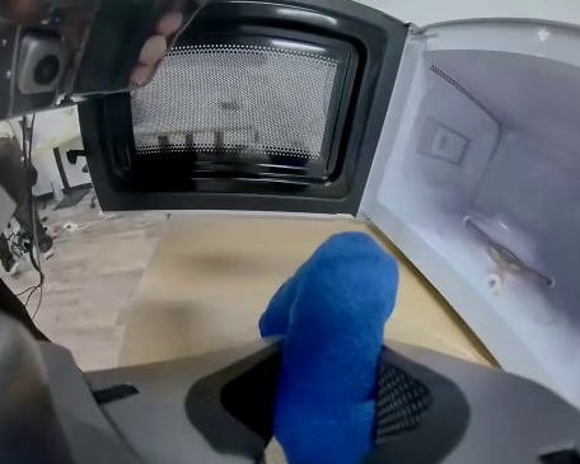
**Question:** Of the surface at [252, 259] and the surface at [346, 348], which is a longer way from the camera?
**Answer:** The surface at [252, 259], I'd say.

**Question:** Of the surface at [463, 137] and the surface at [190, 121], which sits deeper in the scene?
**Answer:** That would be the surface at [463, 137].

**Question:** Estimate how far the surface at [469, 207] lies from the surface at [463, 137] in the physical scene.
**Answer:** My estimate is 0.137 m.

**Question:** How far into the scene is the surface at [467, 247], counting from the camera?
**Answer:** It's roughly 0.171 m from the lens.

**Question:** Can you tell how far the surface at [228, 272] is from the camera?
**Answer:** About 0.174 m from the camera.

